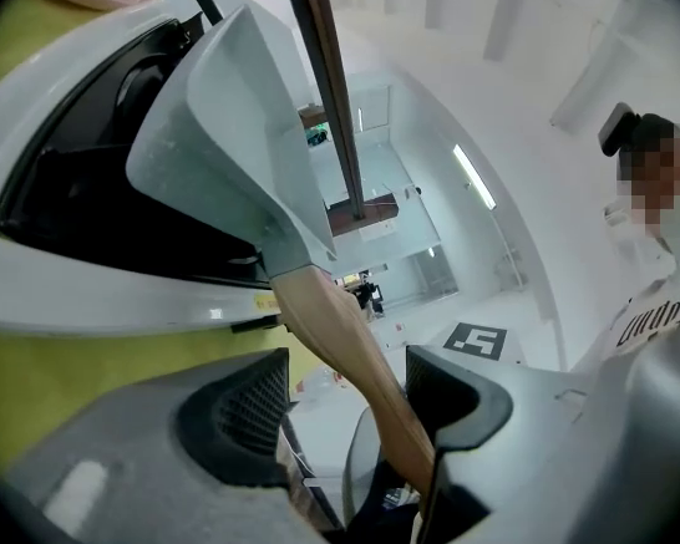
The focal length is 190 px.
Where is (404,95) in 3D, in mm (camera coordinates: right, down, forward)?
(1114, -3081, 2396)

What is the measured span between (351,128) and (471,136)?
1.467 meters

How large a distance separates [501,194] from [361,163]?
308.6 cm

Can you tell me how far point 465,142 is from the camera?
4.364ft

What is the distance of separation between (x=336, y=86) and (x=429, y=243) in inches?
126.47

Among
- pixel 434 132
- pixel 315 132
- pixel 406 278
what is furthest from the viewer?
pixel 406 278

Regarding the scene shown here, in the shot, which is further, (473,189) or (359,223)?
(473,189)

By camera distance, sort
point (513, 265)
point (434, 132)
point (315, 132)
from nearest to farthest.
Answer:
point (513, 265) → point (434, 132) → point (315, 132)

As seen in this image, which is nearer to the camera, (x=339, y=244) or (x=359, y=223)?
(x=359, y=223)

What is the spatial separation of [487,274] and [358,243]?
242.8 centimetres

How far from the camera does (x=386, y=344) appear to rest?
2.208 meters

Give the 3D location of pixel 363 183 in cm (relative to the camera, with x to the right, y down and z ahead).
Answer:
(46.4, -179.2, 355.1)

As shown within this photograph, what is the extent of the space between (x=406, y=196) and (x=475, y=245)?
8.518ft

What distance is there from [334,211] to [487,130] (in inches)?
67.21

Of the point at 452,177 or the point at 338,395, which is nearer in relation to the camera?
the point at 338,395

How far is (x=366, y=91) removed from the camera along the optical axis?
2.478m

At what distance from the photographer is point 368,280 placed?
6416mm

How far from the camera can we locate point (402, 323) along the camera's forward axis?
2239mm

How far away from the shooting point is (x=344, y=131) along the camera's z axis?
1.894 feet

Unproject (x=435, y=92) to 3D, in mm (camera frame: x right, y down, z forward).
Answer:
(1005, -1885, 1357)

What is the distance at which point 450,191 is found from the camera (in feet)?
10.291

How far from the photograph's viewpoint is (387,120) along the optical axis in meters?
3.102

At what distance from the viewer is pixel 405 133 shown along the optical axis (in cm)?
331.9
